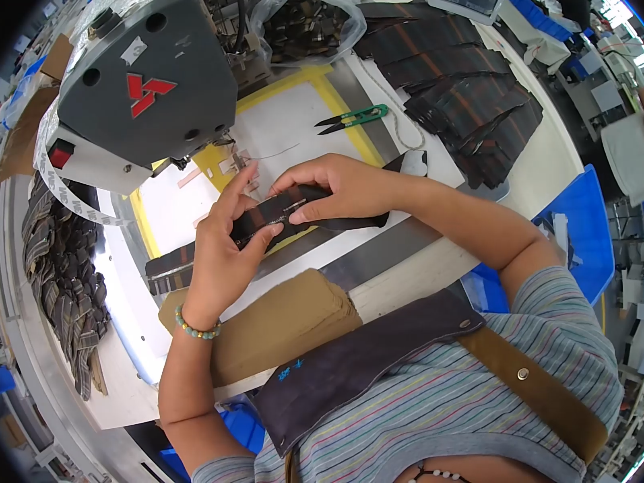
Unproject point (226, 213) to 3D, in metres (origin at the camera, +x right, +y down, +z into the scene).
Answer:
(-0.088, -0.026, 0.216)

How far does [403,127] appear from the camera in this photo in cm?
31.5

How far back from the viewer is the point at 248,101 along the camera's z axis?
1.034 feet

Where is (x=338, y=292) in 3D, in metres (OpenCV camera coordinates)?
(0.020, 0.064, 0.306)

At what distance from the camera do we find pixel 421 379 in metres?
0.175

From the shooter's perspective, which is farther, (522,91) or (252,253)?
(522,91)

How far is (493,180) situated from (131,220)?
1.869 ft

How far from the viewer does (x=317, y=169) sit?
0.243 m

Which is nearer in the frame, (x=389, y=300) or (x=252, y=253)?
(x=252, y=253)

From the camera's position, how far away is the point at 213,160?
0.926 ft

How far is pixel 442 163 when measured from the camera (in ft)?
1.028

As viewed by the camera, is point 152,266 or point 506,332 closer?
point 506,332

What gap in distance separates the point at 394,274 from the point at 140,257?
0.381 m

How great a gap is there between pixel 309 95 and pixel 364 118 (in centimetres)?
8.9

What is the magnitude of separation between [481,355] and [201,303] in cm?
26.9

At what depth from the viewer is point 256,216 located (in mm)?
254

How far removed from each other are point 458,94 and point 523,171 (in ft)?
0.641

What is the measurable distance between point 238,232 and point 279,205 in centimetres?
5.3

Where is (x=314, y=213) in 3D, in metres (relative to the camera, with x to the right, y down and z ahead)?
(-0.008, -0.028, 0.249)

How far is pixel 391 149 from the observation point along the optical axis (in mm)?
314

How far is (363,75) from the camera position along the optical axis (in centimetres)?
32.0
